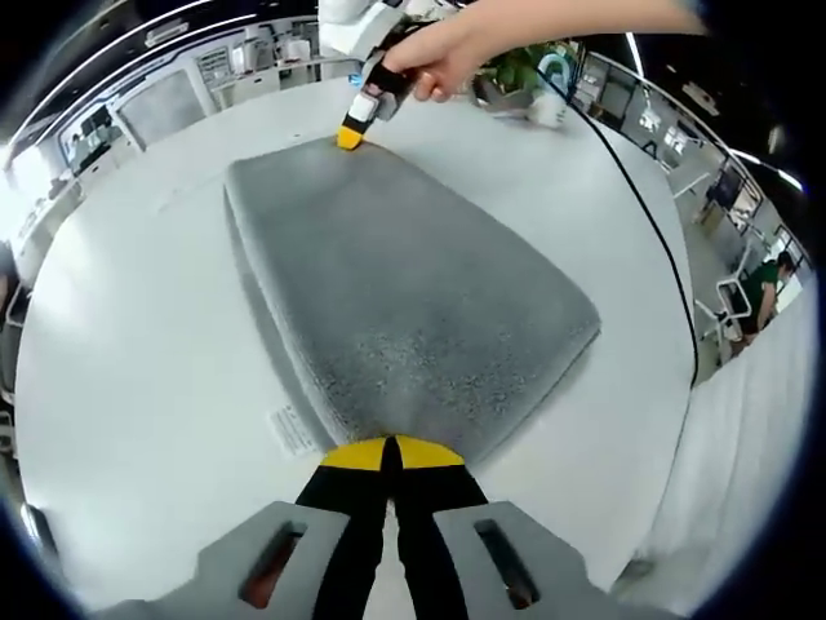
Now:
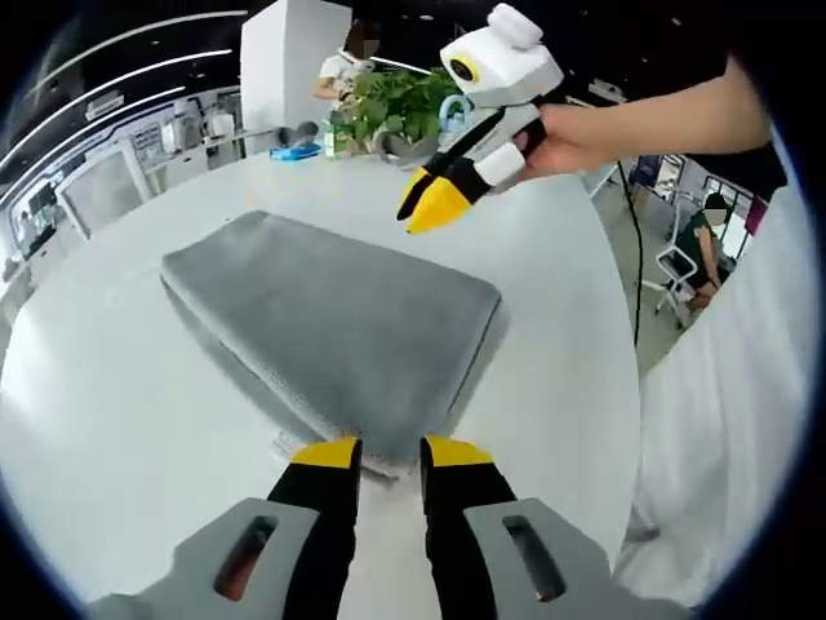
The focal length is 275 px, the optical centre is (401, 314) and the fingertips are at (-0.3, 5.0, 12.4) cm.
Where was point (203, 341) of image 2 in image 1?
[243, 269]
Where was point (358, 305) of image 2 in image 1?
[425, 270]
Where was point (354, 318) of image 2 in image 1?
[416, 284]
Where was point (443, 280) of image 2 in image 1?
[533, 269]
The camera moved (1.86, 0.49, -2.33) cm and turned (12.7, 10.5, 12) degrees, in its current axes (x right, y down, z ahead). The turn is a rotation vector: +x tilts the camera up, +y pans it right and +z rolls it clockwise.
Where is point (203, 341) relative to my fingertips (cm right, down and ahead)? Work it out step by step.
Same point in image 1: (243, 269)
Lens distortion: too large to triangulate
Depth ~ 17.8 cm
Right of the camera ~ -16.0 cm
Down from the camera ~ 2.2 cm
From the fingertips = (right, down, depth) - fingertips = (-16.0, 2.2, 17.8) - (-0.3, 5.0, 12.4) = (-15.7, -2.8, 5.4) cm
Would the fingertips close on that exact spot? no
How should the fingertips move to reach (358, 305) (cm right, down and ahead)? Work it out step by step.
Same point in image 1: (425, 270)
Lens distortion: too large to triangulate
Depth ~ 21.5 cm
Right of the camera = (x - centre x) * depth / focal length = (358 - 401) * 21.5 / 275 = -3.4 cm
Down from the camera = (y - centre y) * depth / focal length = (305 - 314) * 21.5 / 275 = -0.7 cm
From the fingertips = (right, down, depth) - fingertips = (-3.4, -0.7, 21.5) - (-0.3, 5.0, 12.4) = (-3.1, -5.7, 9.1) cm
Would the fingertips close on that exact spot? no
